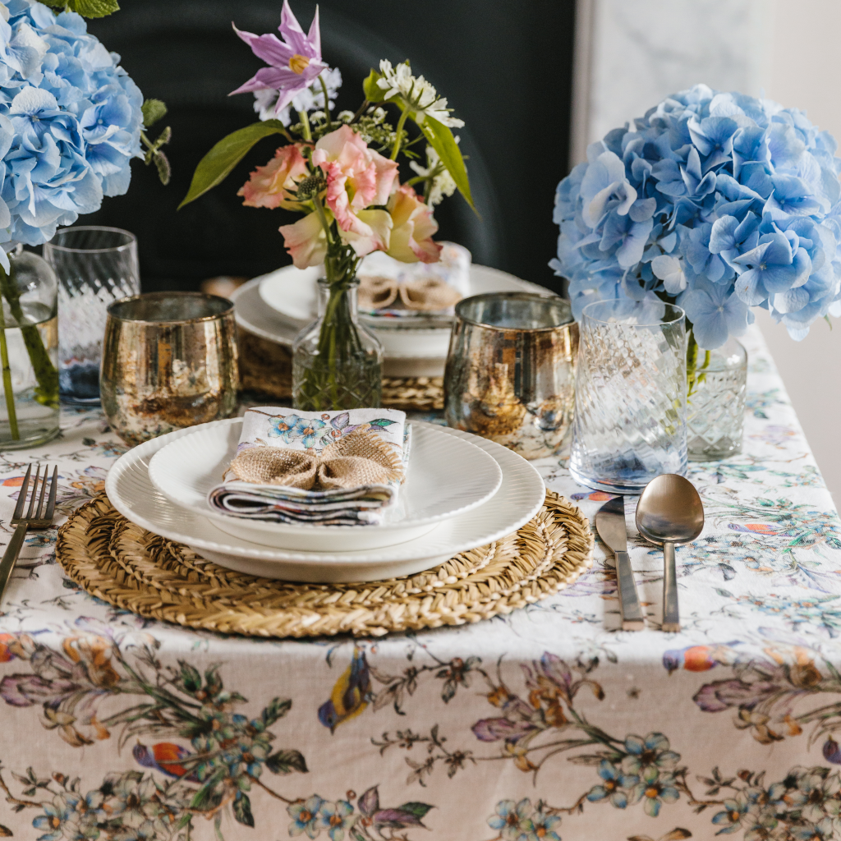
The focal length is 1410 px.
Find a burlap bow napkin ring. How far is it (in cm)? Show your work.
Pixel: (323, 466)
Endpoints: (231, 467), (402, 462)
Apparent size = sqrt((402 - 231)**2 + (467 - 462)**2) = 171 px
Physical size ~ 10.6 cm
Distance from the camera = focal length * physical size / apparent size = 1410 * 10.6 / 171 = 87.4 cm
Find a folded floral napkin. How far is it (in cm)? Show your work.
Pixel: (315, 466)
Endpoints: (209, 492), (408, 457)
Apparent size = sqrt((408 - 209)**2 + (492 - 457)**2) = 202 px
Physical size ~ 12.4 cm
Distance from the camera = focal length * physical size / apparent size = 1410 * 12.4 / 202 = 86.6 cm
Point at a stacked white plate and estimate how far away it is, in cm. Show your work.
Pixel: (411, 542)
Endpoints: (112, 502), (535, 509)
Apparent size = sqrt((535 - 112)**2 + (509 - 502)**2) = 423 px
Physical size ~ 25.9 cm
Distance from the camera = focal length * physical size / apparent size = 1410 * 25.9 / 423 = 86.3 cm
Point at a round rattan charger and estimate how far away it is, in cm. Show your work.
Pixel: (317, 604)
Endpoints: (73, 580), (590, 562)
Apparent size = sqrt((590 - 73)**2 + (580 - 562)**2) = 517 px
Physical size ~ 30.6 cm
Distance from the camera = focal length * physical size / apparent size = 1410 * 30.6 / 517 = 83.5 cm
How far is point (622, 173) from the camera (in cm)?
97.9
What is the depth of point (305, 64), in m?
0.953
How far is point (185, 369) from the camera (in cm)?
103.4
